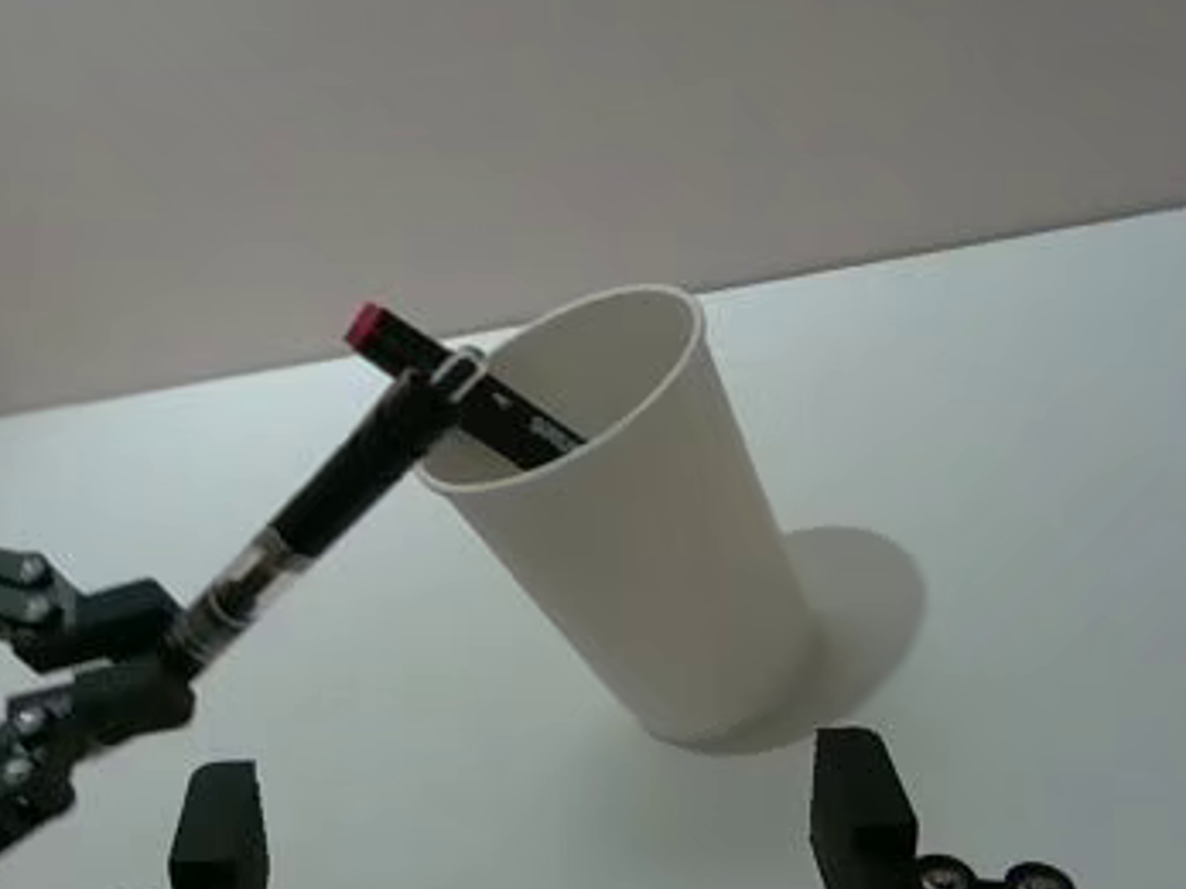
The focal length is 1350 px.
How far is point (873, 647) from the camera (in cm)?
39.5
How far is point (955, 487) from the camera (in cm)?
43.3
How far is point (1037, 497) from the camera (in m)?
0.410
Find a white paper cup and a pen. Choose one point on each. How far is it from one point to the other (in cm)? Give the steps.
White paper cup: at (644, 545), depth ≈ 34.5 cm
Pen: at (418, 408), depth ≈ 23.2 cm
Difference in the image plane ≈ 6.2 cm
Depth difference = 34.5 - 23.2 = 11.3 cm
Distance = sqrt(difference in the image plane^2 + depth difference^2) = sqrt(6.2^2 + 11.3^2) = 12.9 cm
